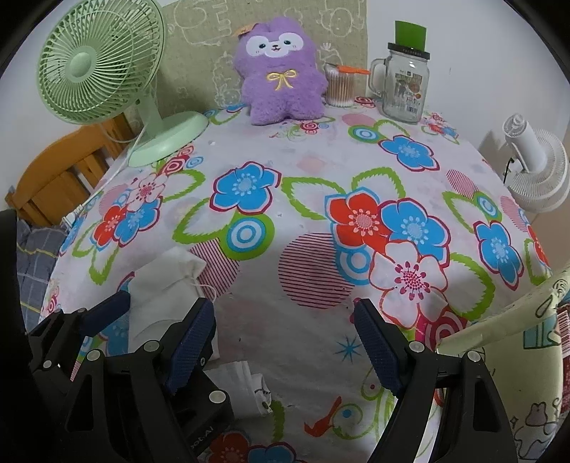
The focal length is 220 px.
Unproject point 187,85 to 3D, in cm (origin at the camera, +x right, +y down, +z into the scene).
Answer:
(-20.3, -33.5, 34.0)

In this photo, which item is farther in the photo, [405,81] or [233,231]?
[405,81]

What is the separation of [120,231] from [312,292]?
0.23m

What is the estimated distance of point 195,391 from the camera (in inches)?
2.80

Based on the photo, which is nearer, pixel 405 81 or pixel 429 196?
pixel 429 196

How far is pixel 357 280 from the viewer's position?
0.15 metres

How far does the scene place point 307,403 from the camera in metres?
0.11

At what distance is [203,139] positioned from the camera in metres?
0.31

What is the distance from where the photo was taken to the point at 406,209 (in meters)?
0.18

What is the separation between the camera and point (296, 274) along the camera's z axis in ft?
0.53

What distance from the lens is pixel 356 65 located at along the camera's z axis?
1.052ft

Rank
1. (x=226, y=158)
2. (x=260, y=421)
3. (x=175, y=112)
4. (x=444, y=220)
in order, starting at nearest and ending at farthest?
(x=260, y=421) → (x=444, y=220) → (x=226, y=158) → (x=175, y=112)

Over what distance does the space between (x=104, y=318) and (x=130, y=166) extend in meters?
0.30

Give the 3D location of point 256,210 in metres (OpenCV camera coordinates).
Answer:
(-0.025, -0.031, 0.202)

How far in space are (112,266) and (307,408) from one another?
0.743 ft

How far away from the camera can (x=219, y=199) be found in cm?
21.7

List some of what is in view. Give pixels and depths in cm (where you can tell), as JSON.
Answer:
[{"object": "rolled cloth", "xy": [245, 385], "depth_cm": 10.3}, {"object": "pouch", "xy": [163, 285], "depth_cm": 14.0}, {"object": "white fan", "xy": [534, 167]}, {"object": "patterned fabric bag", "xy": [506, 348]}]

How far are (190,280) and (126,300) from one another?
2.44 inches
